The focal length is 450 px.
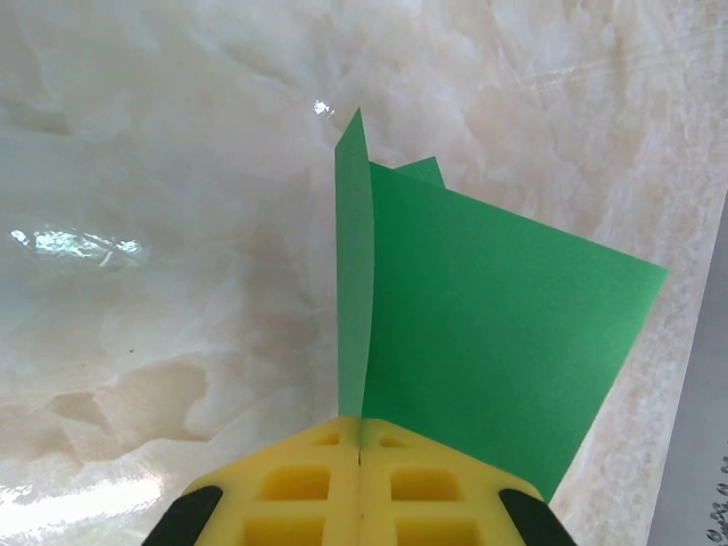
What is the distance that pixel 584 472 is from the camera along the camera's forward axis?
352 millimetres

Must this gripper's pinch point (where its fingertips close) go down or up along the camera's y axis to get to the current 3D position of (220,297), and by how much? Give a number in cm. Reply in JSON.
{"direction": "up", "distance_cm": 2.8}

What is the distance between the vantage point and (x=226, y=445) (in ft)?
0.473

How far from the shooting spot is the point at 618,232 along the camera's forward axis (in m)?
0.319

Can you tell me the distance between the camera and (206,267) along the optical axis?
0.130m

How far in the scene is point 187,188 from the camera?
0.123m

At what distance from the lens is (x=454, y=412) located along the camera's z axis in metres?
0.121

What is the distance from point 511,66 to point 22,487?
0.237 m

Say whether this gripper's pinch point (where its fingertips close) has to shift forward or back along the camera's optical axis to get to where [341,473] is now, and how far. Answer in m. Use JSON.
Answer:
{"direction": "back", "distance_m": 0.025}

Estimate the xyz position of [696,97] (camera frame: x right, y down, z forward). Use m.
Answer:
(0.292, -0.154, 0.381)

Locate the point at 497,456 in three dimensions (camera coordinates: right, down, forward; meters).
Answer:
(0.039, 0.050, 0.123)

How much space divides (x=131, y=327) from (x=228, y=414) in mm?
43

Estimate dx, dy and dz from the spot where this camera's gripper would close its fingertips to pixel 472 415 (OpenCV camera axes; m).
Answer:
(0.031, 0.003, 0.027)

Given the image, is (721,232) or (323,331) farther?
(721,232)

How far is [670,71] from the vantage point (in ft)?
1.092

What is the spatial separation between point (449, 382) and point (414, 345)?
0.014 metres

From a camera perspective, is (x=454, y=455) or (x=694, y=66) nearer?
(x=454, y=455)

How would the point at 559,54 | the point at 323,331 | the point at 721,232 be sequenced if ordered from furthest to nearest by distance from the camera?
1. the point at 721,232
2. the point at 559,54
3. the point at 323,331

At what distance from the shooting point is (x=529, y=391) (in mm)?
121

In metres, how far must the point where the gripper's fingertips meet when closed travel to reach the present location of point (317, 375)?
0.071

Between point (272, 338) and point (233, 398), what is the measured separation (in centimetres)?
2.3

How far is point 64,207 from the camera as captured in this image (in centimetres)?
10.6

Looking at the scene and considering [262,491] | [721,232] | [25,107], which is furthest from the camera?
[721,232]

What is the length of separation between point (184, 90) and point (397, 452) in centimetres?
10.4

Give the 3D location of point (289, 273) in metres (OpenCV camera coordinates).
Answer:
(-0.022, -0.001, 0.149)

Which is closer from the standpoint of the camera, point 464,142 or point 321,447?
point 321,447
